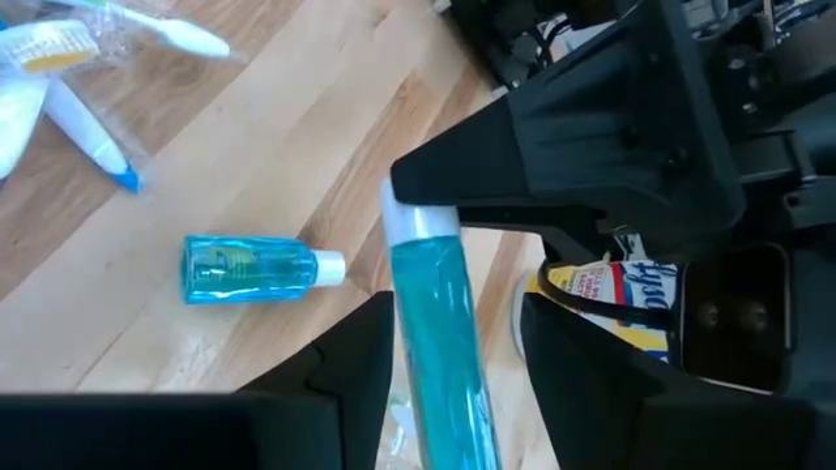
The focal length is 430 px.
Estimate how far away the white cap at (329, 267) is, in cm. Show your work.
Real size ≈ 2.1 cm
Edges: (328, 250), (330, 284)
Size in pixels = sqrt((330 - 328)^2 + (284 - 250)^2) = 34 px
Distance from the camera = focal length * real size / size in pixels = 430 * 2.1 / 34 = 26.6 cm
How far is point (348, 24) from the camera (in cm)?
32.3
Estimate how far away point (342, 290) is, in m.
0.288
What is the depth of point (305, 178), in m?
0.280
